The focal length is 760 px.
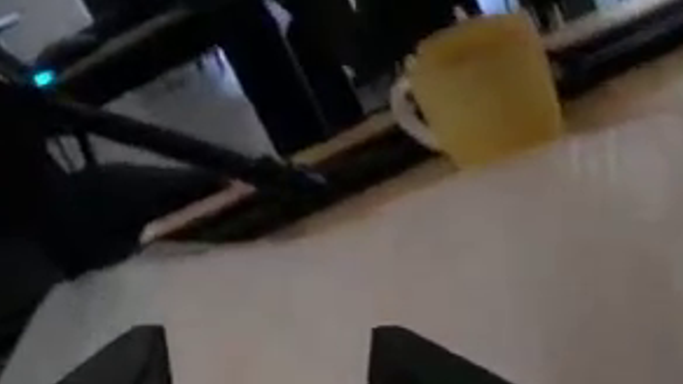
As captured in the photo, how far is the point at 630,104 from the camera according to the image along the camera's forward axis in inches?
23.90

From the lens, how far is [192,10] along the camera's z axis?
88.3cm

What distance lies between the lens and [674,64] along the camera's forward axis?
635mm

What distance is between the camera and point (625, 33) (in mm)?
644

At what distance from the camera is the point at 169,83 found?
35.86 inches

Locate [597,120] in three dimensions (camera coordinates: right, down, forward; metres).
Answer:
(0.183, -0.051, 0.607)

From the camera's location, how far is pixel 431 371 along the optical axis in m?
0.09

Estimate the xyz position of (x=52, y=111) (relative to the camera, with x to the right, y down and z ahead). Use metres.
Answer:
(-0.275, -0.078, 0.692)

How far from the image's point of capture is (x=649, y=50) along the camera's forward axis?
2.084 ft

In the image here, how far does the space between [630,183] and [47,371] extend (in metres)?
0.42

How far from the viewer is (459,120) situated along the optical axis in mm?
566

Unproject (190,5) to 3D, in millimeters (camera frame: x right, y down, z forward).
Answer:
(-177, -218, 882)

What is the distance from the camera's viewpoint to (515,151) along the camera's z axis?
57.6cm
